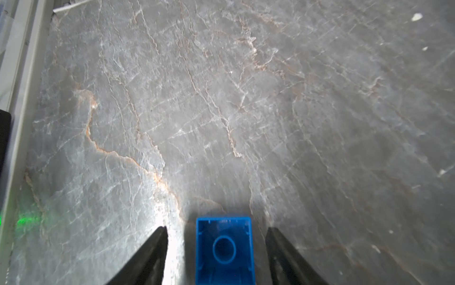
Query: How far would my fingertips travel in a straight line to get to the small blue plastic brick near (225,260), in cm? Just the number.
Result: 1.4
